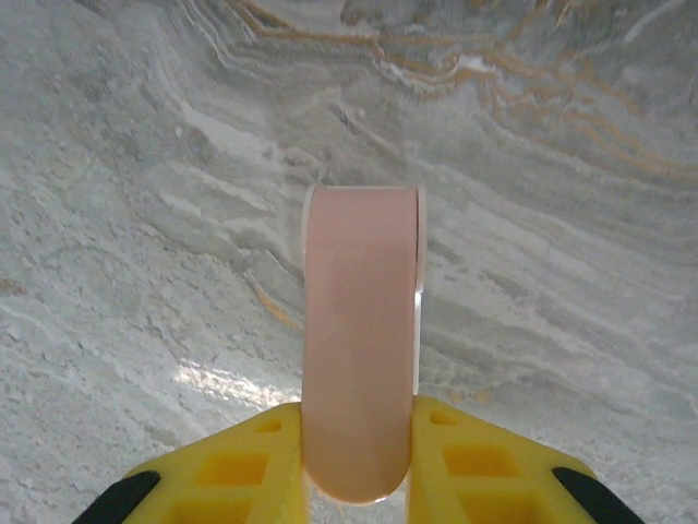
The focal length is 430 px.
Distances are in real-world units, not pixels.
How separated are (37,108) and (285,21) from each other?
0.080 metres

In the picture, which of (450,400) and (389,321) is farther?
(450,400)

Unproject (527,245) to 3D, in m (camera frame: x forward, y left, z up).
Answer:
(0.115, -0.048, 0.005)

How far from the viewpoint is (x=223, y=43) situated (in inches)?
4.67

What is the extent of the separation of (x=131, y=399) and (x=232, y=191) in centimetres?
7.4

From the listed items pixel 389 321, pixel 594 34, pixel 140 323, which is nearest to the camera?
pixel 389 321

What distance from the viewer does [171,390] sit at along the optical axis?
0.133 metres

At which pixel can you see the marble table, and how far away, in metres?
[132, 274], 0.130 metres

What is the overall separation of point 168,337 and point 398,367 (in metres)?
0.081

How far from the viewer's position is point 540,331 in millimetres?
117

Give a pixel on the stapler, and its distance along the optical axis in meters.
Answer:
[360, 307], 0.085 meters

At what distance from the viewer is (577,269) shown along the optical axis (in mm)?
114

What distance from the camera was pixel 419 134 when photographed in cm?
11.5

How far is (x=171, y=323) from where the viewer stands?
13.0cm

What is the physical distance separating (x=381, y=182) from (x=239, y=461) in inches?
3.04

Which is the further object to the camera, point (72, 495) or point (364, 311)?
point (72, 495)

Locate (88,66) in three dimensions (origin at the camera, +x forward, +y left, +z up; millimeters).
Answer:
(124, 77, 58)

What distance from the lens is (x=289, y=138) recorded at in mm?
119

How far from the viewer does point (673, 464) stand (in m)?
0.117
